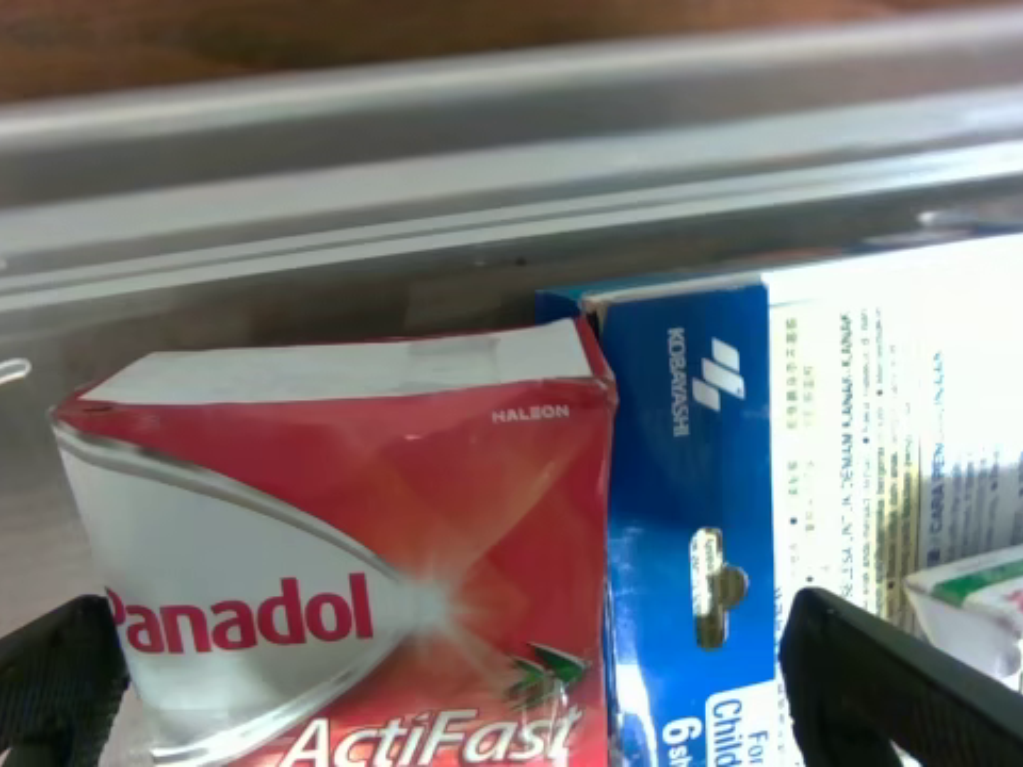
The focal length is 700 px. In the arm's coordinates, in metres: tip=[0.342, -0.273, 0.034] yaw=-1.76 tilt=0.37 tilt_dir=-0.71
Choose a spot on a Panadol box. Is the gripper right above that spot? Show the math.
Panadol box: at (350, 535)
Spot straight below the gripper: (428, 629)
Gap right in the image ≈ -0.012 m
Gap up in the image ≈ 0.021 m
Image right, in the arm's axes = (cos(yaw), sin(yaw)) = (cos(-1.76), sin(-1.76)) = (-0.188, -0.982)
Image up, in the arm's axes = (-sin(yaw), cos(yaw)) = (0.982, -0.188)
Move = gap right × image right + gap up × image up = -0.012 × (-0.188, -0.982) + 0.021 × (0.982, -0.188) = (0.023, 0.008) m
New position = tip + move = (0.342, -0.273) + (0.023, 0.008) = (0.365, -0.265) m
Length of the move = √(0.023² + 0.008²) = 0.024 m
Lined up (within 0.02 m)? 0.024 ≥ 0.02, so no
